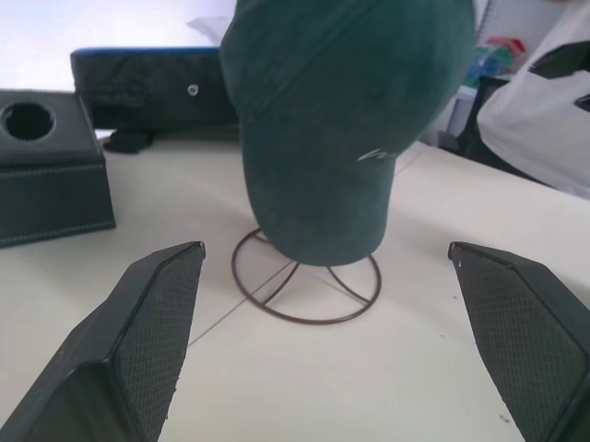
[request] Please tell me the depth of the cap near (342, 120) as seen from the camera. Measure in centimetres. Leave out the unit.
[reply] 20.7
[request] Please tell me the depth of the spot at pixel (339, 28) as seen from the camera. Measure in centimetres. Leave out the unit.
[reply] 18.4
[request] Please tell me the depth of the spot at pixel (433, 45) as seen from the camera. Measure in centimetres. Leave out the unit.
[reply] 18.8
[request] Please tell me the depth of the spot at pixel (162, 278) as seen from the camera. Measure in centimetres. Leave out the unit.
[reply] 7.7
[request] Please tell me the depth of the spot at pixel (246, 241) as seen from the camera. Measure in centimetres. Leave out the unit.
[reply] 39.5
[request] Please tell me the depth of the spot at pixel (250, 146) as seen from the camera. Measure in centimetres. Leave out the unit.
[reply] 24.4
[request] What's the z-distance of the spot at pixel (165, 309) from the camera? Measure in centimetres. Leave out the unit.
[reply] 7.6
